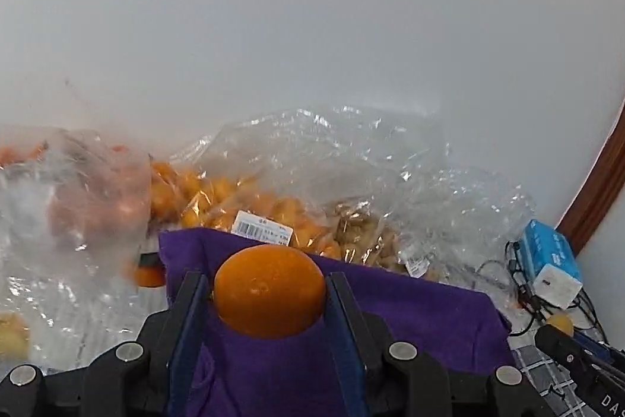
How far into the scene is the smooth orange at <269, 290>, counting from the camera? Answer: approx. 0.105 m
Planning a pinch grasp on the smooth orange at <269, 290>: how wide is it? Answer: approx. 0.035 m
